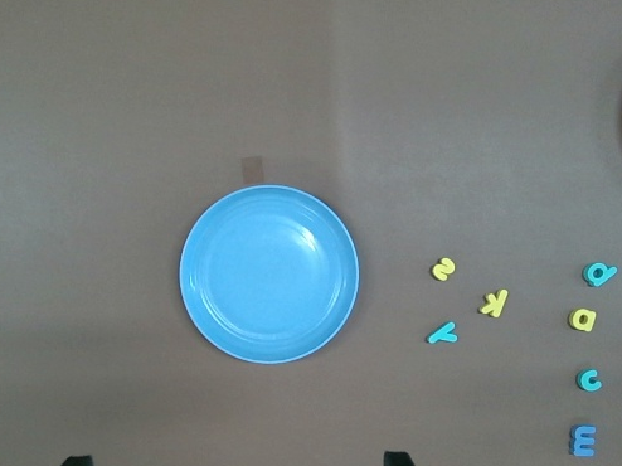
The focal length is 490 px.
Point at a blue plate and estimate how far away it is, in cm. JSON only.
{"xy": [270, 257], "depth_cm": 55.5}
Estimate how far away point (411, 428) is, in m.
0.575
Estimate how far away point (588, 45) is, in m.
0.542
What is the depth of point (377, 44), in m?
0.543
